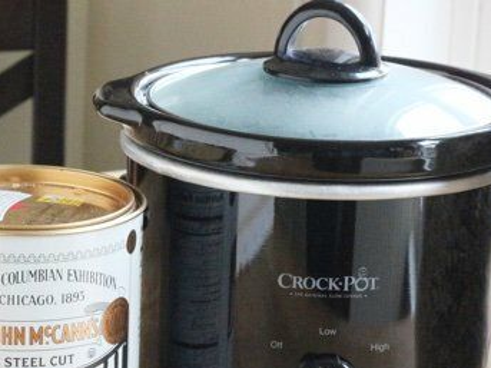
Measured from the camera, the slow cooker handle near (x=119, y=102) is 116 centimetres away.
